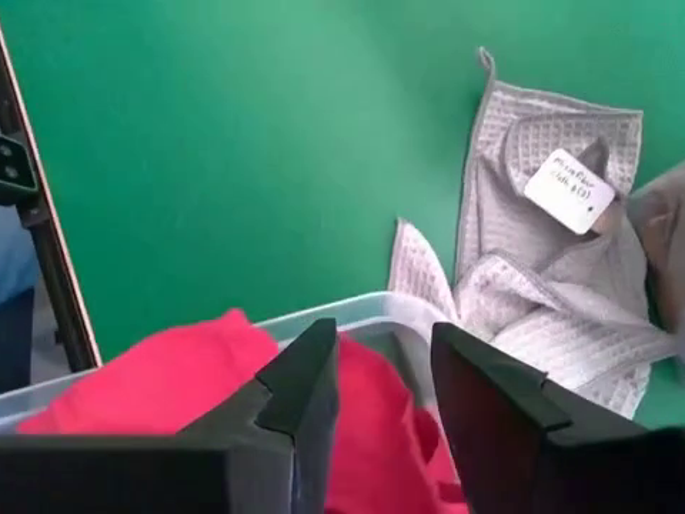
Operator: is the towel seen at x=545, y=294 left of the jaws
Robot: No.
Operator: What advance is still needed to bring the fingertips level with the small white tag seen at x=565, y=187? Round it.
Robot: 0.19 metres.
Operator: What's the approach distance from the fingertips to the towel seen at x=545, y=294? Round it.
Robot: 0.16 metres.
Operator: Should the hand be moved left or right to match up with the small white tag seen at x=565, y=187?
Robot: Right.
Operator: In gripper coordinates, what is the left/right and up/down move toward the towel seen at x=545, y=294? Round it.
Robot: Right by 0.11 metres; down by 0.06 metres.
